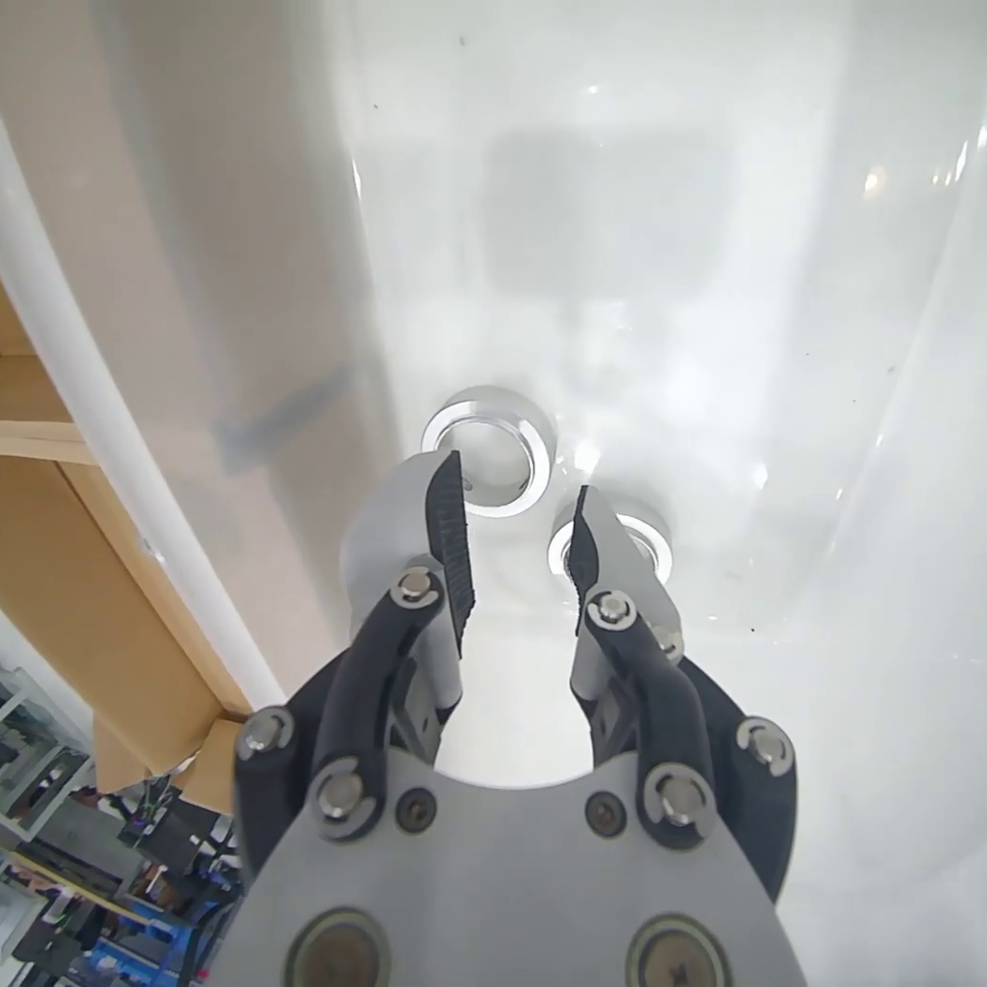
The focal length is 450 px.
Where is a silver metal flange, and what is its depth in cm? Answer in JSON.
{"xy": [502, 409], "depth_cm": 15.7}
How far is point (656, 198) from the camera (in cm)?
12.1
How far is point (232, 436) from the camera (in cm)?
10.6
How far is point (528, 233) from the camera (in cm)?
13.2
